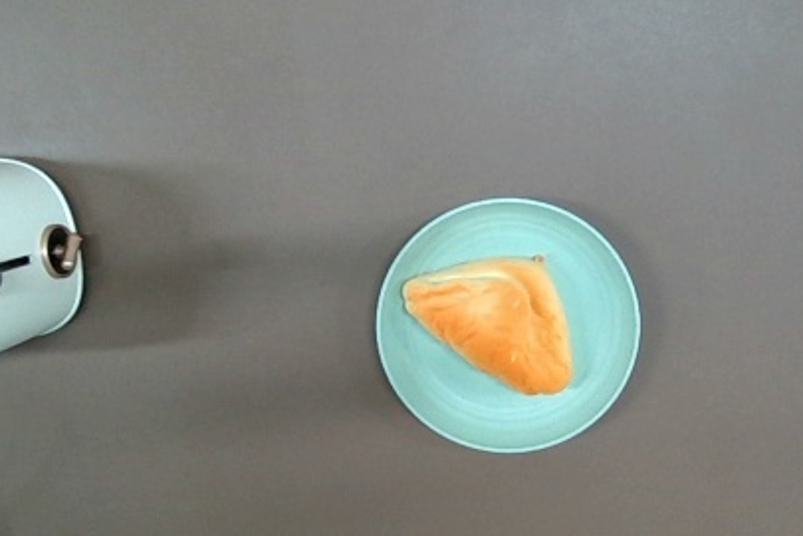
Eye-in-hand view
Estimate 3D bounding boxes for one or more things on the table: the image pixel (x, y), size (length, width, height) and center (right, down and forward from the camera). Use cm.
light green plate: [460, 403], [19.6, 19.6, 1.5], [8.2, 4.6, 58.6] cm

